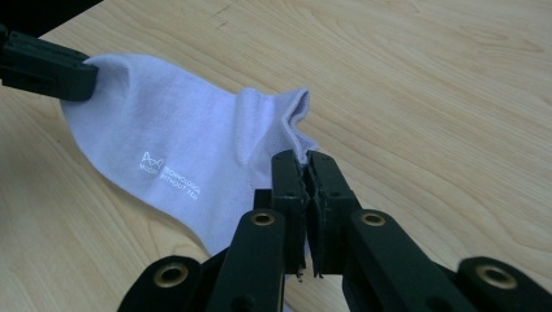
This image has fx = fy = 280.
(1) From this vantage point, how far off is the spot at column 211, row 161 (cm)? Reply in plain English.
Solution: Somewhere near 16.1cm.
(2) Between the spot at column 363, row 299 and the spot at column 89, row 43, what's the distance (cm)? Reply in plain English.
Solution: 34.8cm or so.
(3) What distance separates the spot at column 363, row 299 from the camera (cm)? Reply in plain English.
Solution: Approximately 6.2cm.
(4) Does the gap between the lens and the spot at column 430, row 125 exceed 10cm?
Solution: Yes.
